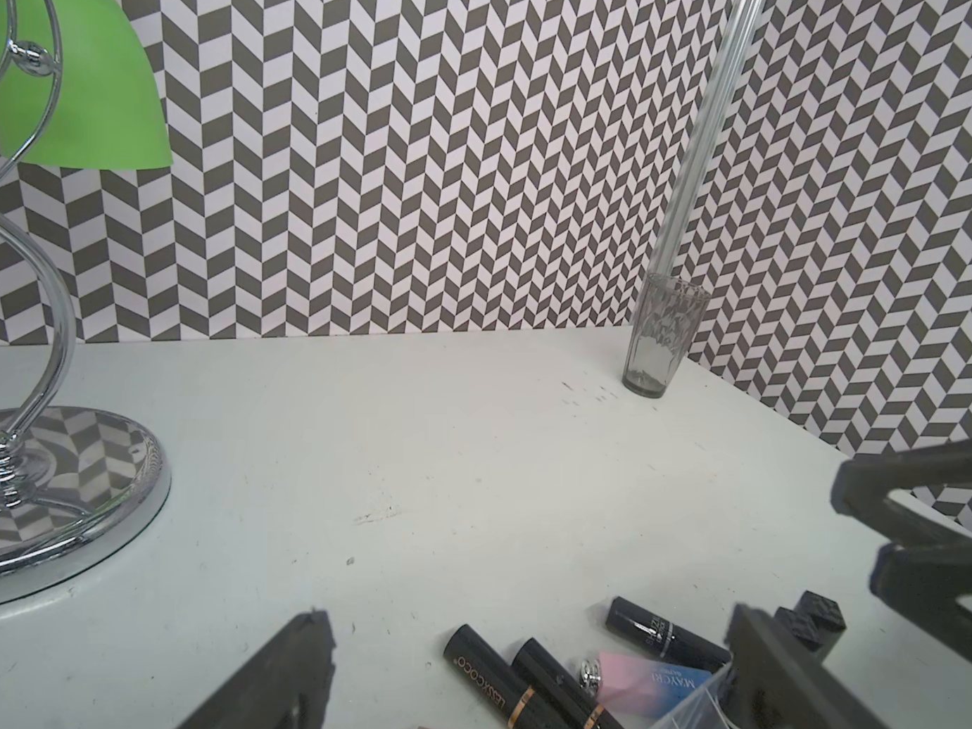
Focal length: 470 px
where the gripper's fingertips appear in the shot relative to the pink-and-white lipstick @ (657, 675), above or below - above
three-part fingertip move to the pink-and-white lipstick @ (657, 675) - 8.3 cm right, 18.7 cm down, 10.2 cm forward
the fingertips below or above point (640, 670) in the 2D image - above
